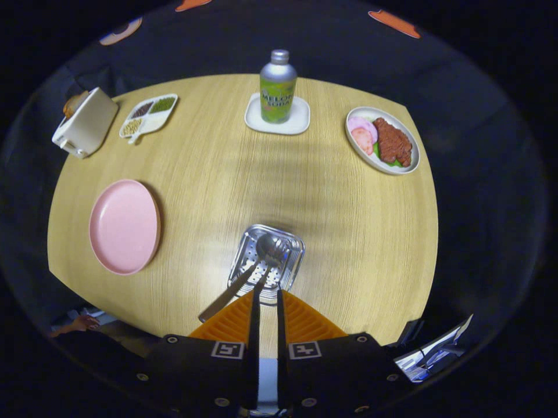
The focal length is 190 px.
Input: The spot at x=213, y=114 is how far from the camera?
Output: 365 millimeters
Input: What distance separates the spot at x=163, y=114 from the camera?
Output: 342 millimeters
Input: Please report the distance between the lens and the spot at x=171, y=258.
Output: 289 millimeters
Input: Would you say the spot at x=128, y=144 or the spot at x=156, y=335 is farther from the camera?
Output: the spot at x=128, y=144
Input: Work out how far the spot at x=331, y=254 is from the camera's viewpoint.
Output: 304 millimeters
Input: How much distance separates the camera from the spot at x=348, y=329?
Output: 271 millimeters
